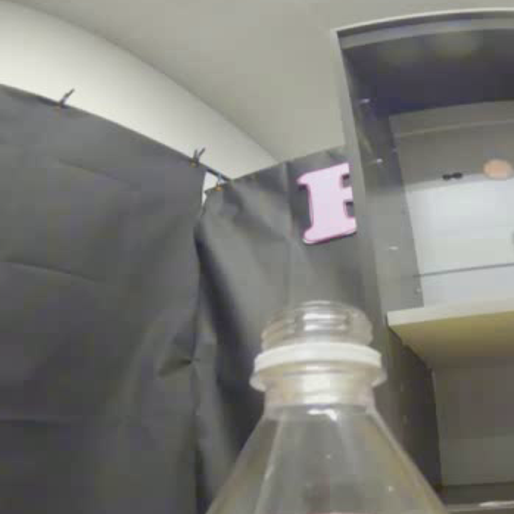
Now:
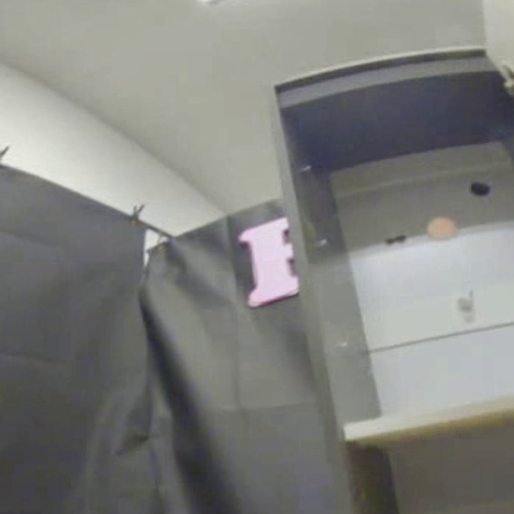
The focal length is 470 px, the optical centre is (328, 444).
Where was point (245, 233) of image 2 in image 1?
[303, 176]
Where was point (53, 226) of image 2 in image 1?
[114, 159]
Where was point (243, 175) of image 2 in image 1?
[302, 130]
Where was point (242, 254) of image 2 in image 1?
[300, 195]
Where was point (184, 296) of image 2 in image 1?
[239, 232]
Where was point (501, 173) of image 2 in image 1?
out of view
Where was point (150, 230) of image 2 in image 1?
[209, 172]
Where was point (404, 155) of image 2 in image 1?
[466, 101]
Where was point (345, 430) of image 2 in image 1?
[388, 321]
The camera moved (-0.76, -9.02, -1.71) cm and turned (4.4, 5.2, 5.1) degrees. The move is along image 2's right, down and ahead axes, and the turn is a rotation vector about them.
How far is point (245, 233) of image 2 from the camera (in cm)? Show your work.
Match in image 1: (303, 176)
Lens distortion: too large to triangulate
Estimated depth ≈ 133.7 cm
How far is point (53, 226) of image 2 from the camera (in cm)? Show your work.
Match in image 1: (114, 159)
Lens distortion: too large to triangulate
Estimated depth ≈ 105.8 cm
